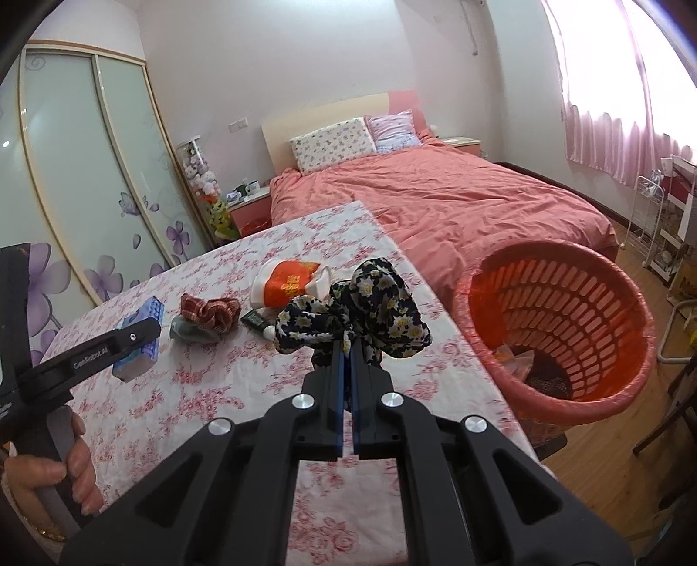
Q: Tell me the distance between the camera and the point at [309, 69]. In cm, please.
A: 182
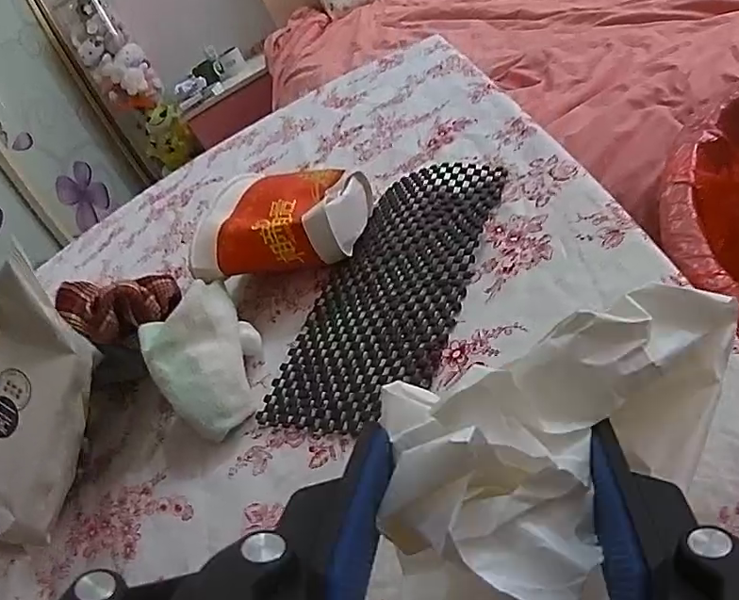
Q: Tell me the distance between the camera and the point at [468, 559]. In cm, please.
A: 10
